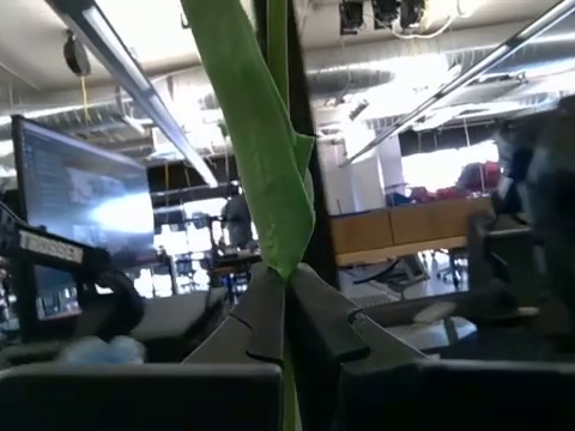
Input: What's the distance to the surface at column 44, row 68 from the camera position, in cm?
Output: 304.6cm.
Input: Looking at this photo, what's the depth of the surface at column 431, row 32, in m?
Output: 3.371m.
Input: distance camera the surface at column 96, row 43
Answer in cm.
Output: 214.9cm.
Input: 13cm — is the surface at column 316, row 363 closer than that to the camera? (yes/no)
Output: Yes.
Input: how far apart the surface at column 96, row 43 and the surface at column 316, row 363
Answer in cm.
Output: 256.9cm.
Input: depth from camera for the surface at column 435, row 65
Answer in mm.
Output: 3515mm.
